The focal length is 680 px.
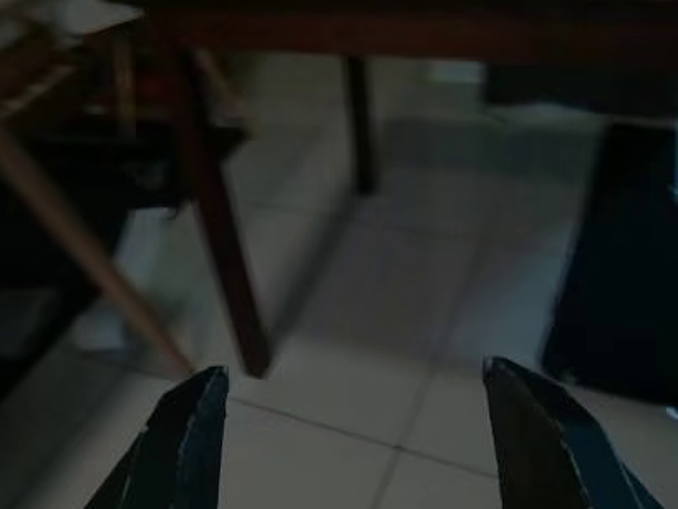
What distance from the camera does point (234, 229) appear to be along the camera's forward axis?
920 millimetres

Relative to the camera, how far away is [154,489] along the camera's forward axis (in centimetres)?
7.4

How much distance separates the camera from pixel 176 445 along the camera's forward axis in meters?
0.080

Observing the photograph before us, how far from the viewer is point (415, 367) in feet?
3.510

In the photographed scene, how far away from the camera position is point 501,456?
0.325 feet

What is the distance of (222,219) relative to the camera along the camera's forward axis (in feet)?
2.931

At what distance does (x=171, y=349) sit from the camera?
104.8cm

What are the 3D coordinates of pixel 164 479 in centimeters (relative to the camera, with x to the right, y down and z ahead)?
(-2.0, 2.6, 7.5)

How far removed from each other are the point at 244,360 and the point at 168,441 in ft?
3.262

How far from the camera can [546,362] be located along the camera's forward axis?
3.449 feet

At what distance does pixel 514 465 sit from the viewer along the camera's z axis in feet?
0.307

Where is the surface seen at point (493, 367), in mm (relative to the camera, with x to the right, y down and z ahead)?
(26, 20, 117)

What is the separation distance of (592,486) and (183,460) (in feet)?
0.156

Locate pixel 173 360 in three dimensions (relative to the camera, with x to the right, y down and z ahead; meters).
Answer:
(-0.266, 0.171, 1.062)
